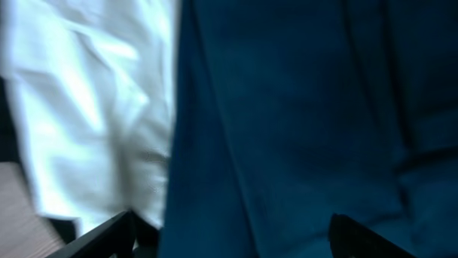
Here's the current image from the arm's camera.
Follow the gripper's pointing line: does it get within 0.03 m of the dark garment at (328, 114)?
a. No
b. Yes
a
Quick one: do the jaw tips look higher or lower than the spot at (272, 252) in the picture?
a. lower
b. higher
b
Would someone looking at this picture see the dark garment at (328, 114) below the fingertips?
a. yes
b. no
b
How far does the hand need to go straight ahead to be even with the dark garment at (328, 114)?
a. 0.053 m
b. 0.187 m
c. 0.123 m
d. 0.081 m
d
